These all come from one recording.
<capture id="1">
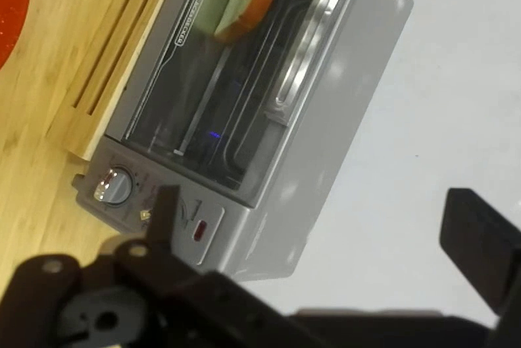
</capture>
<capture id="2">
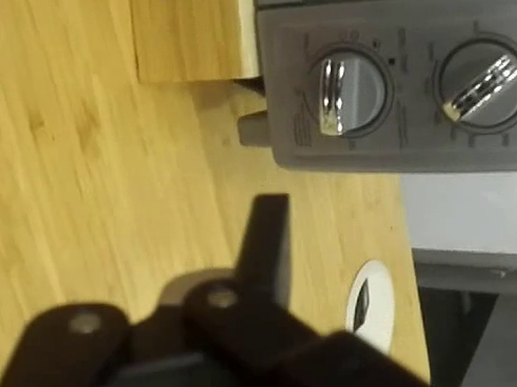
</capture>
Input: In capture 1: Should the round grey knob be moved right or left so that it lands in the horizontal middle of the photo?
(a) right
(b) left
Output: (a) right
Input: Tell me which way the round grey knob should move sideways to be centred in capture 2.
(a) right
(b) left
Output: (b) left
